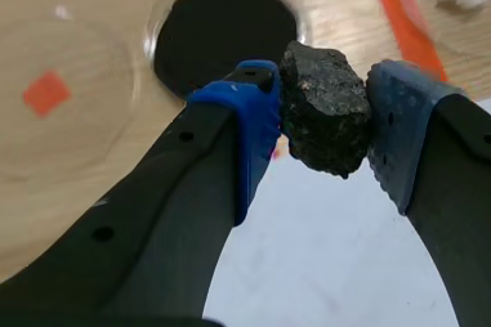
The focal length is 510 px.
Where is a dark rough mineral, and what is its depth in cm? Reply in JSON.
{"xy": [325, 107], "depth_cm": 14.1}
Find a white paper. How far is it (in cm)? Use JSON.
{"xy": [379, 286], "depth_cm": 23.4}
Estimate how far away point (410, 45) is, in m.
0.284
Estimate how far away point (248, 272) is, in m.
0.234
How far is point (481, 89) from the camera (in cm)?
27.6
